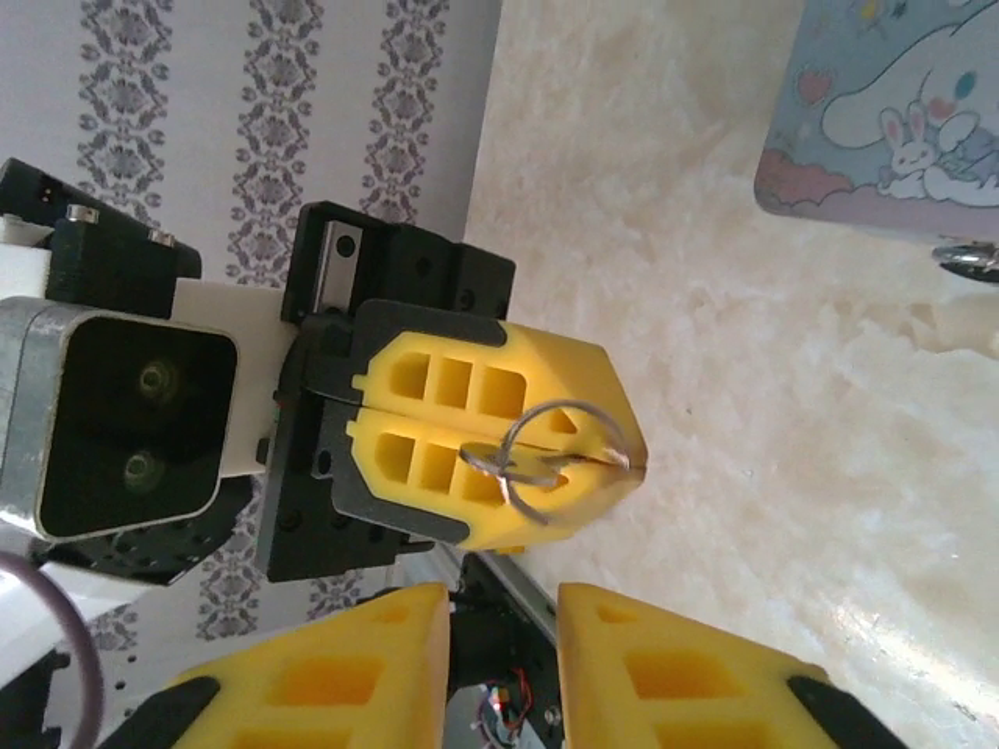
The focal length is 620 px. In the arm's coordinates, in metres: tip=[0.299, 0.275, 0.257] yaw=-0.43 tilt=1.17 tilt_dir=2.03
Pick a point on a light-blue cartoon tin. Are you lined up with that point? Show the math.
Light-blue cartoon tin: at (906, 110)
Where the gripper would land, going straight down: right of the image
Error right in the image ≈ -0.015 m
Error up in the image ≈ 0.145 m
Image right, in the arm's axes = (cos(yaw), sin(yaw)) = (cos(-0.43), sin(-0.43)) = (0.909, -0.417)
Image up, in the arm's axes = (-sin(yaw), cos(yaw)) = (0.417, 0.909)
Move = error right × image right + error up × image up = -0.015 × (0.909, -0.417) + 0.145 × (0.417, 0.909) = (0.047, 0.138) m
New position = tip + move = (0.299, 0.275) + (0.047, 0.138) = (0.346, 0.413) m
Distance to move = √(0.047² + 0.138²) = 0.146 m
Lined up (within 0.02 m)? 0.146 ≥ 0.02, so no
